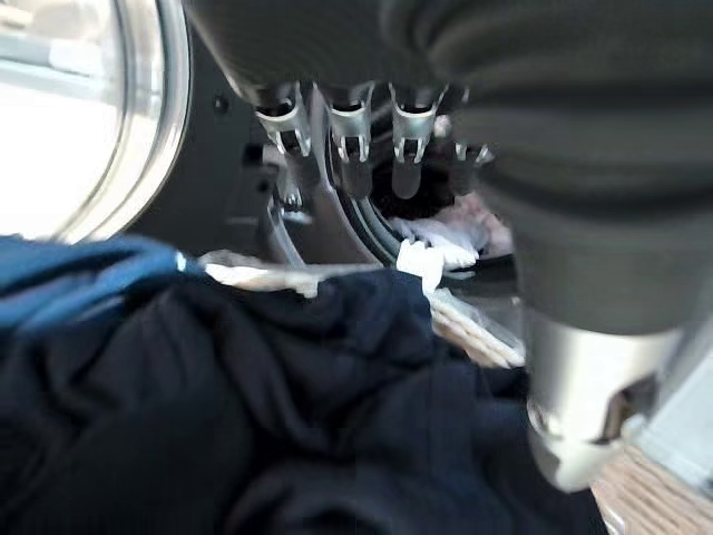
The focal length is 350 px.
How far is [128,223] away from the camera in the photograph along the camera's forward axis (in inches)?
11.55

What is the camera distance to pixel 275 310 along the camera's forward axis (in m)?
0.17

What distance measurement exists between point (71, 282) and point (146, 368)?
0.172 feet

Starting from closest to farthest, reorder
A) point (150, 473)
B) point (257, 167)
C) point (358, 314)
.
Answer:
point (150, 473), point (358, 314), point (257, 167)

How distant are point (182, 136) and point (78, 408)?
23.1 centimetres

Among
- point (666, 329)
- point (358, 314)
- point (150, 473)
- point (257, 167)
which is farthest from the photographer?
point (257, 167)

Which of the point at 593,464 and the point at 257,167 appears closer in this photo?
the point at 593,464

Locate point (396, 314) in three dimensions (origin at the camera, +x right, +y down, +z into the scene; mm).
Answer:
(17, 14, 183)

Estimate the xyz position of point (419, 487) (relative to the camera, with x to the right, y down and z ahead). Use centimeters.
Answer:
(2.0, 7.4, 13.0)

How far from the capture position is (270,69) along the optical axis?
0.08 meters

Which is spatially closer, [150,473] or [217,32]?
[217,32]

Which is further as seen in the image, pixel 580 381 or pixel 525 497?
pixel 525 497

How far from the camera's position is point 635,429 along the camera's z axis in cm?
7.5

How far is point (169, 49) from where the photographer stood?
0.847ft

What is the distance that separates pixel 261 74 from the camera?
80 millimetres

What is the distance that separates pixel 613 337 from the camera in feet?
0.21

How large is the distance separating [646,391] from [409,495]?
8.9cm

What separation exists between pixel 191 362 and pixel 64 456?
0.152ft

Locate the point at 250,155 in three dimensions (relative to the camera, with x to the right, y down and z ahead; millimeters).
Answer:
(-100, -116, 307)

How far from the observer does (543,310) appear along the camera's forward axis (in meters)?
0.07

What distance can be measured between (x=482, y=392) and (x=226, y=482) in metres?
0.11

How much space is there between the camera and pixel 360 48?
0.07 metres

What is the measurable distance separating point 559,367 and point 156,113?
1.070 ft
